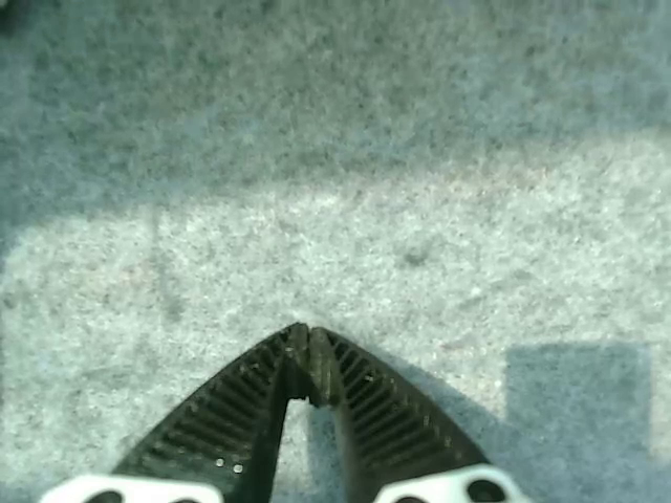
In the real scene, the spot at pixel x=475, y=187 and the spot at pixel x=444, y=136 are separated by 16 millimetres, point to point.
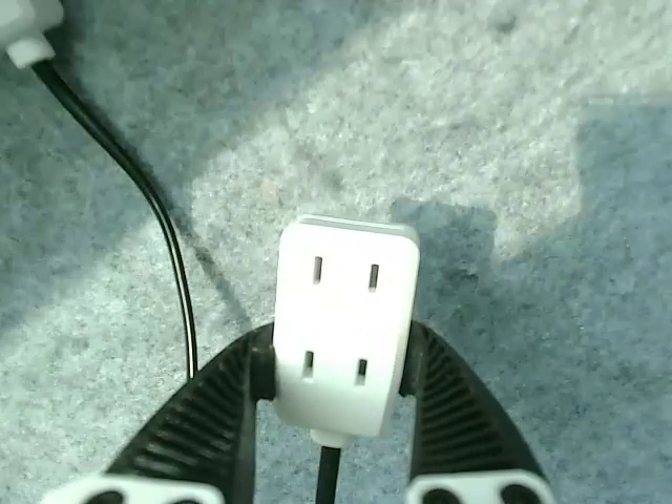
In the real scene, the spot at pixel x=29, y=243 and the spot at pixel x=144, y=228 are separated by 44 millimetres, point to point.
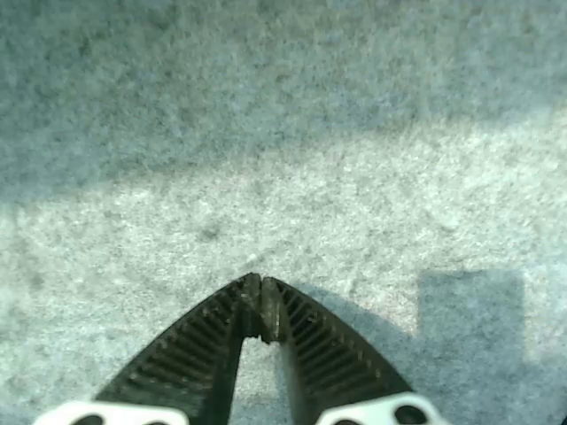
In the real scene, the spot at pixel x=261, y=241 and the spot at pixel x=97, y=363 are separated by 82 millimetres, point to point.
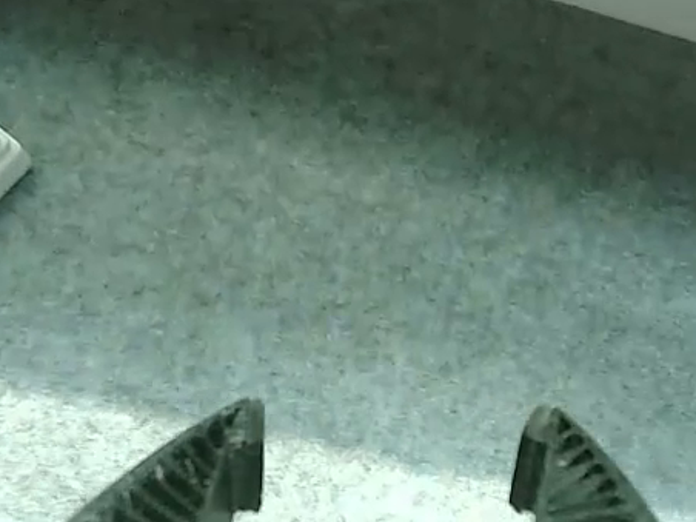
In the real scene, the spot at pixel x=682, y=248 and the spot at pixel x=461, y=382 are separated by 134 millimetres, point to point.
